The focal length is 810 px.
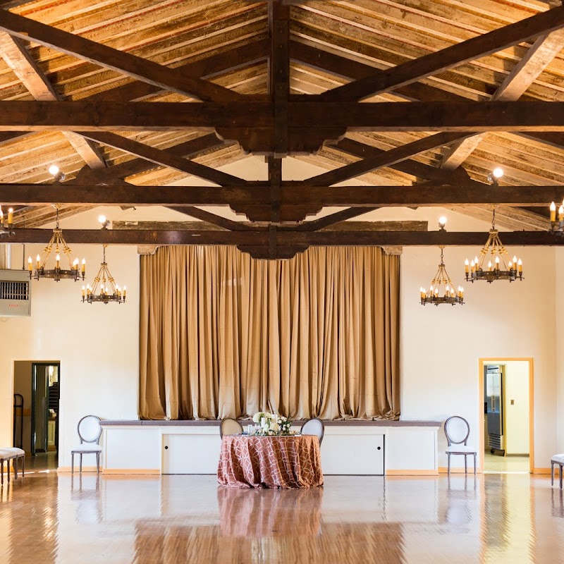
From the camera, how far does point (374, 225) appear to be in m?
13.5

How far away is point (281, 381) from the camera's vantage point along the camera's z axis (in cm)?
1343

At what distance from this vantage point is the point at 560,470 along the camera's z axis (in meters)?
11.6

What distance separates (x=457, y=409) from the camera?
528 inches

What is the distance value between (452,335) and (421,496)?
361 centimetres

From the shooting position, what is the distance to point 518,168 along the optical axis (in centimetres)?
1026

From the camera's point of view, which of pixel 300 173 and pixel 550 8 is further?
pixel 300 173

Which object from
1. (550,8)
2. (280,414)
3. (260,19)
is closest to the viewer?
(550,8)

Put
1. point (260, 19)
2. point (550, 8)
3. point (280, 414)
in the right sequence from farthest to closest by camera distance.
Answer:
point (280, 414)
point (260, 19)
point (550, 8)

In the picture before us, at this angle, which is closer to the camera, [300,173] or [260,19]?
[260,19]

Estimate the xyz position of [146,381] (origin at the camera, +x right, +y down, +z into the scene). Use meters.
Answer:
(-2.26, 1.65, 13.45)

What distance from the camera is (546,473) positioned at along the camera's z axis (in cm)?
1336

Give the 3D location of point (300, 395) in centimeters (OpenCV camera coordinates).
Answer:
(31, 188, 1340)

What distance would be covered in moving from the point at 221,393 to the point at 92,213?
146 inches

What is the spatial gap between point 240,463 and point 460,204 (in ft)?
16.5

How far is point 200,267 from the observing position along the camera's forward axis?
13609mm

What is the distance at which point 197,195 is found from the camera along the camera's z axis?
8.86 meters

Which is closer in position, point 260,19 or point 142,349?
point 260,19

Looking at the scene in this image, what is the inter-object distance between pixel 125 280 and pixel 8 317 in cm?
204

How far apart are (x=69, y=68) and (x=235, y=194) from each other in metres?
2.21

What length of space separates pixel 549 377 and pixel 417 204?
598cm

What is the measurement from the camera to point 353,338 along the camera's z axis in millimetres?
13531

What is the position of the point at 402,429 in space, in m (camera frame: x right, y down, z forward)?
(1.96, 2.40, 13.12)
